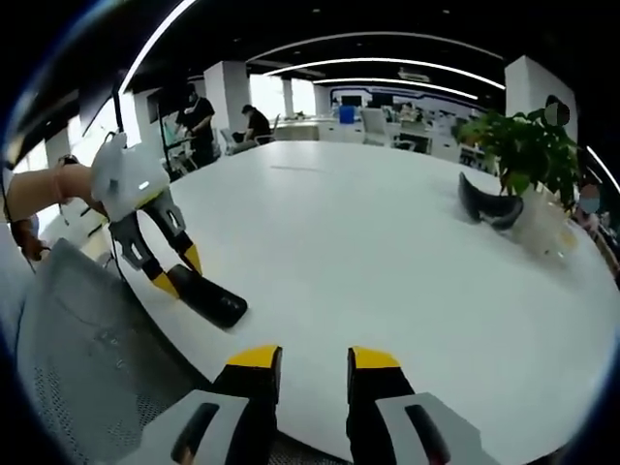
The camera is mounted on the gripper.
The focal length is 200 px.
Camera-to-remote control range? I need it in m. 0.212
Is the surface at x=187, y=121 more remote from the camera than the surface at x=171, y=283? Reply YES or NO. YES.
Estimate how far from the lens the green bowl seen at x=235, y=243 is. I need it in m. Not in this picture.
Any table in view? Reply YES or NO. YES.
